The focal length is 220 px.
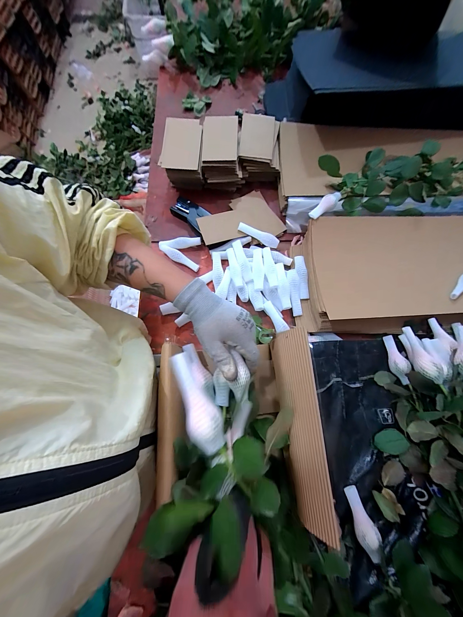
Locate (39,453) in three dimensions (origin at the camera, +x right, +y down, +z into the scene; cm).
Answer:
(-11.4, 8.6, 12.9)

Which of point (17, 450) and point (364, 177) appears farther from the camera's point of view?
point (364, 177)

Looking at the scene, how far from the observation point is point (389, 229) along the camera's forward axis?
18.85 inches

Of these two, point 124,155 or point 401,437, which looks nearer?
point 401,437

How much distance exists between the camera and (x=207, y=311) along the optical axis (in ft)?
0.974

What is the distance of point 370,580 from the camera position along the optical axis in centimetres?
32.9

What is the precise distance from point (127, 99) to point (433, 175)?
229.7cm

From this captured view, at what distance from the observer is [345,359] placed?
0.415 m

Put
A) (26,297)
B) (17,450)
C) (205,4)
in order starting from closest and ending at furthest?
(17,450)
(26,297)
(205,4)

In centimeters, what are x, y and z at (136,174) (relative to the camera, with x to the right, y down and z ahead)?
(-55.9, -78.7, 127.7)

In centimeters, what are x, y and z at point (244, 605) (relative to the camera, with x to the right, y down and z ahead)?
(0.9, 20.0, 14.6)

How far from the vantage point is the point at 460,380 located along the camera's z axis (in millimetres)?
353

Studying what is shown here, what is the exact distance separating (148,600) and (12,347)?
0.483m

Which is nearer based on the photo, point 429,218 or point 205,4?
point 429,218

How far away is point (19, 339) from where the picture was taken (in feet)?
0.526

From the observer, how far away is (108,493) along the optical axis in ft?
0.498

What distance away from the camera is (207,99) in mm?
683

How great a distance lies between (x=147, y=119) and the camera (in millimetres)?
1690

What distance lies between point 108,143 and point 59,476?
2.353 meters

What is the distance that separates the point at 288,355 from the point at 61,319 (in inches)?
9.86

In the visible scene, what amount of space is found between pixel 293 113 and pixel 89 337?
691mm

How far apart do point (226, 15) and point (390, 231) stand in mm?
955

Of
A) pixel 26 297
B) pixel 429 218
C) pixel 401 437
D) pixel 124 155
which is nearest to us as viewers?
pixel 26 297
